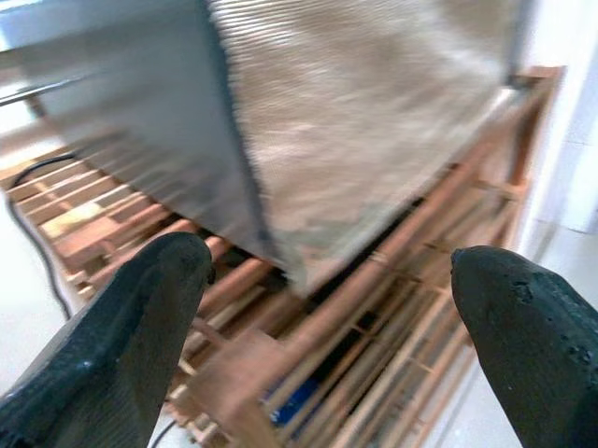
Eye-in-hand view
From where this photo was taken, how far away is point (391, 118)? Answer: 24.3 cm or so.
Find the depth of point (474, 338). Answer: The camera is 8.9 cm from point (474, 338).
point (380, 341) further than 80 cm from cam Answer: no
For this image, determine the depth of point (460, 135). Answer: About 33.6 cm.
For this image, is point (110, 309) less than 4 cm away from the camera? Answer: no
